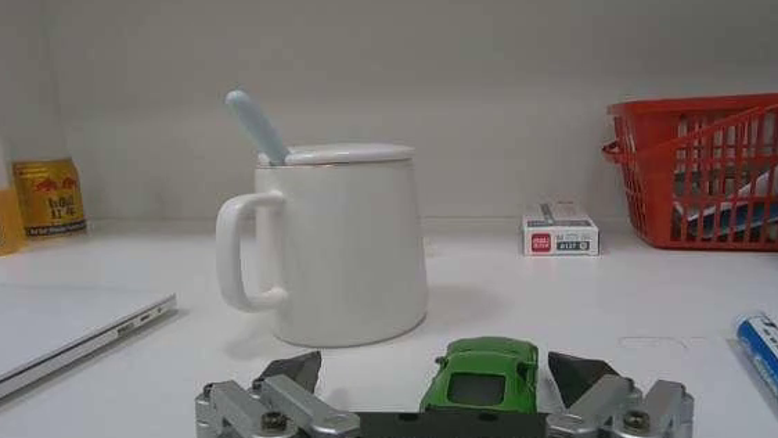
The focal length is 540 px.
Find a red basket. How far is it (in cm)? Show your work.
Location: (709, 164)
Edges: (728, 96), (737, 248)
Size in the image = √((737 − 728)² + (248 − 96)²) = 152 px
Actual size ≈ 11.8 cm
Depth = focal length × actual size / size in the image = 540 × 11.8 / 152 = 41.9 cm
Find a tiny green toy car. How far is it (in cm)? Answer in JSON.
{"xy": [487, 372], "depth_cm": 18.9}
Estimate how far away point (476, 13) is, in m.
0.58
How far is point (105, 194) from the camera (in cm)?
75.4
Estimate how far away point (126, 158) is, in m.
0.73
